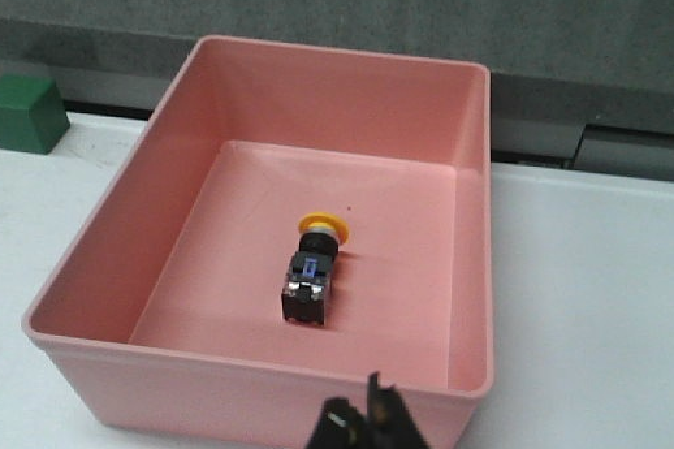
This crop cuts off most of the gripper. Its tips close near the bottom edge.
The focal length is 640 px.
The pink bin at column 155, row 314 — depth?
approx. 17.9 inches
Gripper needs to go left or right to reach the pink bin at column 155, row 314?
left
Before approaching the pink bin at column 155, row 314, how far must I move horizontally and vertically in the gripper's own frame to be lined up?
5.7 inches to the left, 4.6 inches down
